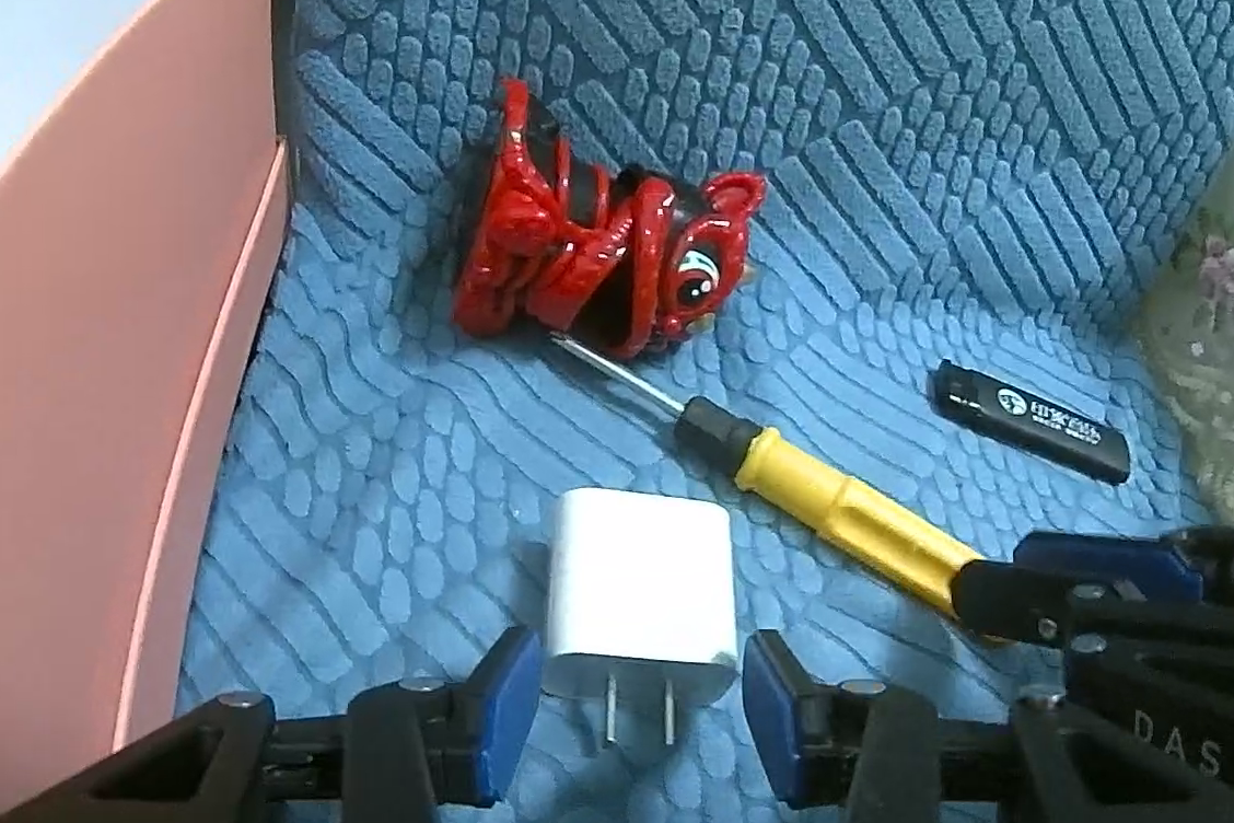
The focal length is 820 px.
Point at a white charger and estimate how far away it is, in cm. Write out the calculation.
Position in the image: (642, 593)
Opposite edges: (639, 705), (647, 495)
Apparent span = √((647 − 639)² + (705 − 495)²) = 210 px
True span ≈ 4.3 cm
Depth = focal length × true span ÷ apparent span = 820 × 4.3 ÷ 210 = 16.8 cm
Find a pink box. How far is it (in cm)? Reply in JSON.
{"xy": [3, 406], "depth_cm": 8.8}
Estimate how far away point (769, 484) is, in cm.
22.2
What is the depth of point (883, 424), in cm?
26.3
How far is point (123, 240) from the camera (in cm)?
12.5
